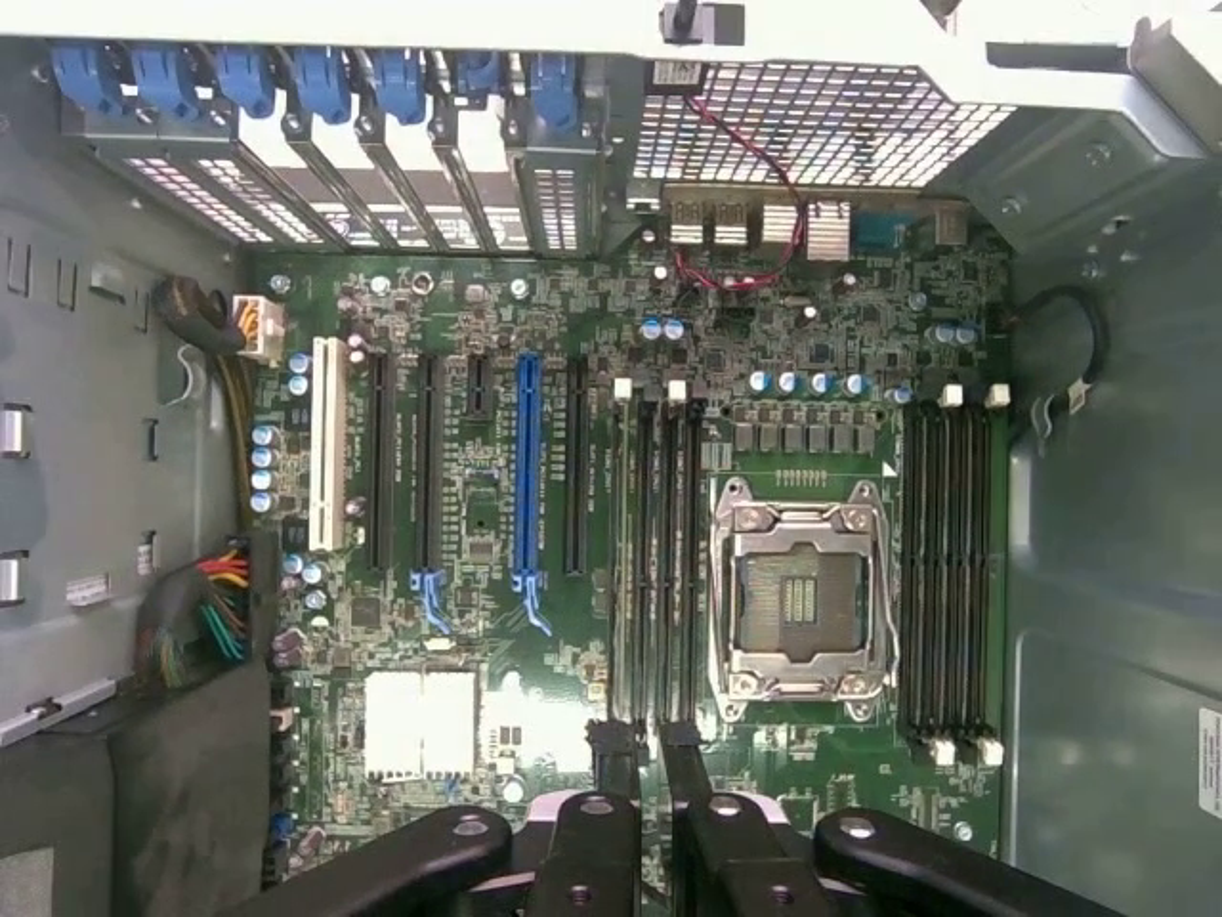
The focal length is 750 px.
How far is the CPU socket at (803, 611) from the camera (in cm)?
32.0
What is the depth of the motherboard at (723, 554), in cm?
32.2
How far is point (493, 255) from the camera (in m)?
0.322
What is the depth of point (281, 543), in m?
0.315
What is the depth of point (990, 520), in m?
0.328
